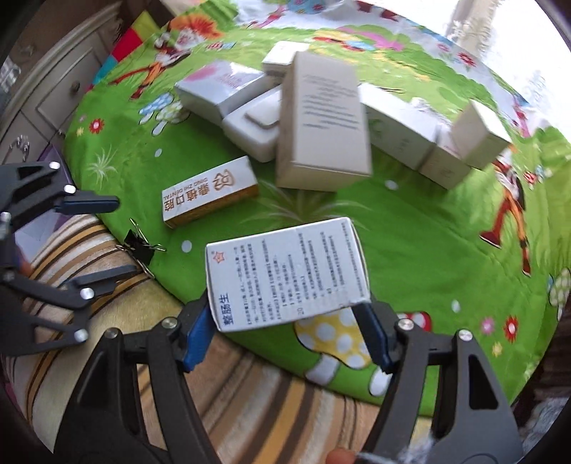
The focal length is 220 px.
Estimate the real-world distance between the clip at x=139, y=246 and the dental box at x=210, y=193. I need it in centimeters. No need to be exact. Roughly 7 cm in a straight line.
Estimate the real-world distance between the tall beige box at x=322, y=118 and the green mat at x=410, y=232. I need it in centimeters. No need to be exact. Roughly 11 cm in a straight line.
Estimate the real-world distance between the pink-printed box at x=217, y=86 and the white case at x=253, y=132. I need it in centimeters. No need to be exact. Roughly 8 cm in a straight line.
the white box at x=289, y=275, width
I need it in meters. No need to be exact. I'd put it at 0.04 m.
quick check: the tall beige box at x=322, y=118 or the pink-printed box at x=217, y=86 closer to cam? Going with the tall beige box.
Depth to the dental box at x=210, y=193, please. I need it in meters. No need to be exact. Around 0.16 m.
